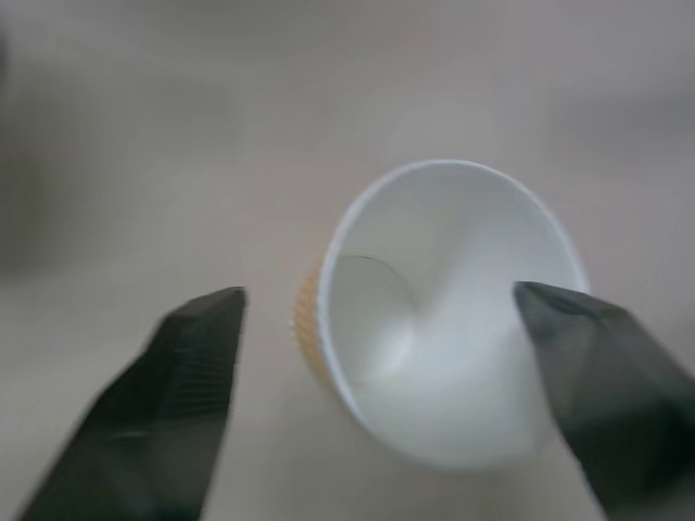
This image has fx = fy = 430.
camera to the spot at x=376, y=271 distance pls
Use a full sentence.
Relative to the camera, the spot at x=376, y=271 sits at a depth of 19.4 centimeters.
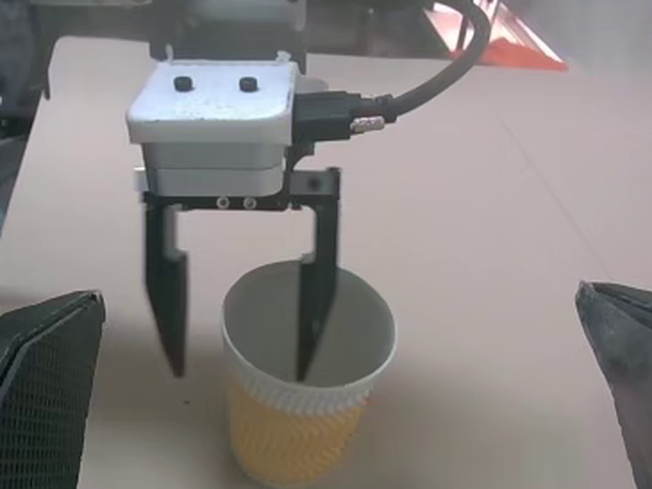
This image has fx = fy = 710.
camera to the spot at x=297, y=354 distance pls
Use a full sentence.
Relative to the camera, the spot at x=297, y=354 sits at a depth of 29.3 centimeters.
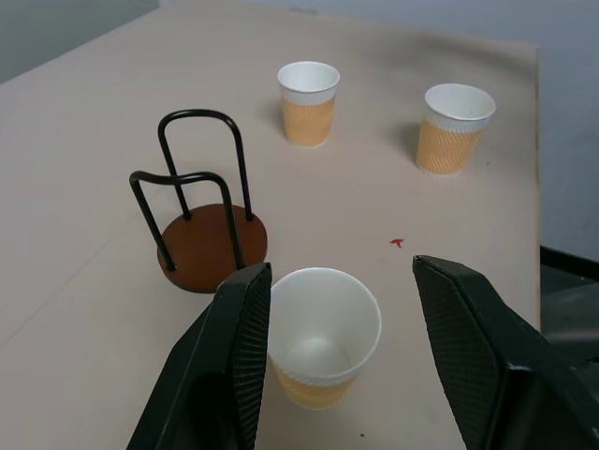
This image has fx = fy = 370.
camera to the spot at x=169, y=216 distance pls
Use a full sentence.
Relative to the camera, the spot at x=169, y=216 sits at a depth of 35.8 centimeters.
